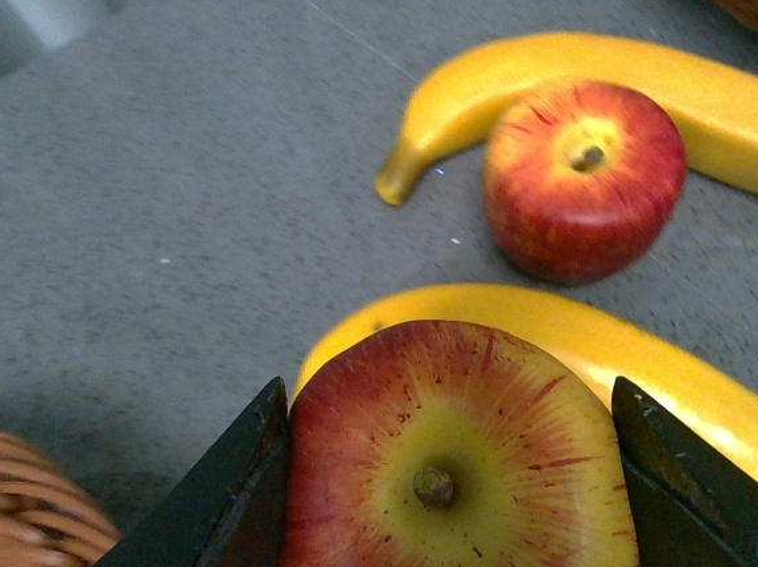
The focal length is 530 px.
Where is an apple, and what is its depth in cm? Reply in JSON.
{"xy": [454, 459], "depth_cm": 8.3}
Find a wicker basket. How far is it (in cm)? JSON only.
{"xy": [37, 533], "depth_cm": 13.1}
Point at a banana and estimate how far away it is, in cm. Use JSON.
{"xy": [748, 128], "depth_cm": 20.5}
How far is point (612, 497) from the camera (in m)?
0.080
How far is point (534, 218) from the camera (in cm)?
17.4
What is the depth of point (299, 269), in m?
0.238
